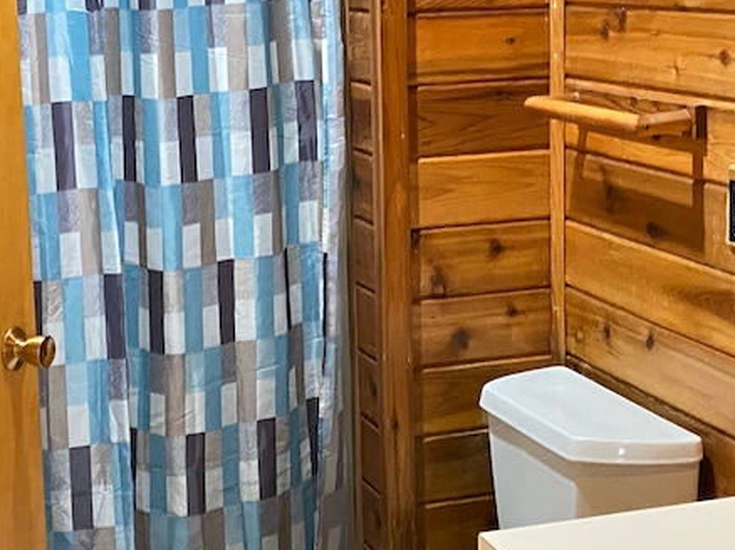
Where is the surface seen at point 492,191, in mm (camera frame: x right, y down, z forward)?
(238, -158, 2711)

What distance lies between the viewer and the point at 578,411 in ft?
7.85

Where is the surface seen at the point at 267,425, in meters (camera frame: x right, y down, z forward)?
(-0.20, 0.30, 2.88)

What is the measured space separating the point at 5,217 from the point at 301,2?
1.03 meters

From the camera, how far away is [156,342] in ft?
9.11

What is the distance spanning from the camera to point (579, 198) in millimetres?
2628

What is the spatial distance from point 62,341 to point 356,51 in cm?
79

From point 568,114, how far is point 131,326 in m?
0.95

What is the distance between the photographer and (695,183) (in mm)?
2247

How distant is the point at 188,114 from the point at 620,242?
0.85 meters

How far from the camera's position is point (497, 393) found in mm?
2497

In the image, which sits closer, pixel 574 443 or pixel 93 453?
pixel 574 443

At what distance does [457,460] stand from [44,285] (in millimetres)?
866

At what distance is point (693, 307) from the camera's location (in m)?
2.28

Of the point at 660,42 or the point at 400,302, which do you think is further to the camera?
the point at 400,302

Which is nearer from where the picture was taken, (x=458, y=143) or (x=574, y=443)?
(x=574, y=443)

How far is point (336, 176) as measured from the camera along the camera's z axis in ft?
9.29

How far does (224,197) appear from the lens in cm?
276

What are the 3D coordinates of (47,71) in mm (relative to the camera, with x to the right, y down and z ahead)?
(-582, -371, 2597)

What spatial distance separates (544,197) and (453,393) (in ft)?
1.38

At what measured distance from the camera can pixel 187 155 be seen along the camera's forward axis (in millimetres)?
2709
